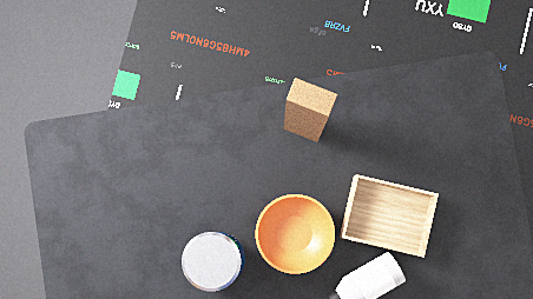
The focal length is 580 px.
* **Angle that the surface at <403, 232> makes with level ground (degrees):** 0 deg
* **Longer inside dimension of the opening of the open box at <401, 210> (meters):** 0.109 metres
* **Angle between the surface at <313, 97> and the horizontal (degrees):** 0 deg
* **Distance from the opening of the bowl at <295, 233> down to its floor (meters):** 0.032 metres
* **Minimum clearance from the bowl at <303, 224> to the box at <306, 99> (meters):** 0.082 metres
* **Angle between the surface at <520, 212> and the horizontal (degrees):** 2 deg
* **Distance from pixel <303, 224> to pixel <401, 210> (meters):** 0.141 metres
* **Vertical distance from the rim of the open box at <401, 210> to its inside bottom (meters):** 0.025 metres
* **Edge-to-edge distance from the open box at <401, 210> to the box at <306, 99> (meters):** 0.072 metres
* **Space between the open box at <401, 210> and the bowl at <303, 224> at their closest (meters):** 0.010 metres
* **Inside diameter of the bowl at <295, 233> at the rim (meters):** 0.102 metres
